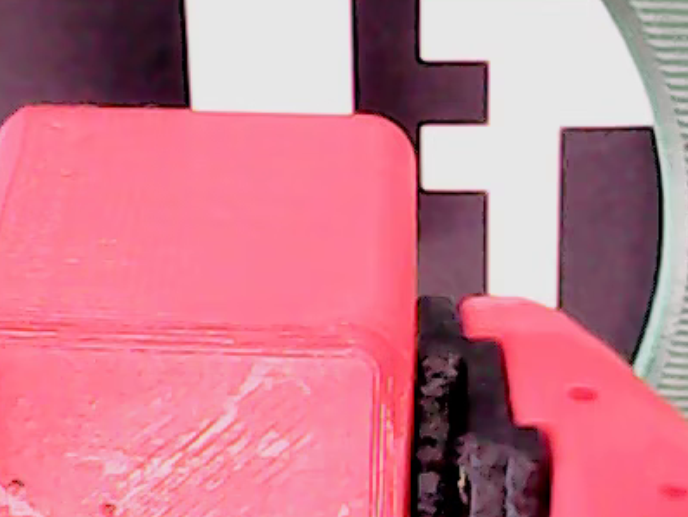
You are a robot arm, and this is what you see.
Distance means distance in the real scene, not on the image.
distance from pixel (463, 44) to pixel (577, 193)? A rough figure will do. around 1 centimetre
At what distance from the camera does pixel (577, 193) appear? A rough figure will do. around 7 centimetres
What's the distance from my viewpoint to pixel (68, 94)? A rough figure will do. around 7 centimetres
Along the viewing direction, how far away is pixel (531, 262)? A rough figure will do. around 7 centimetres
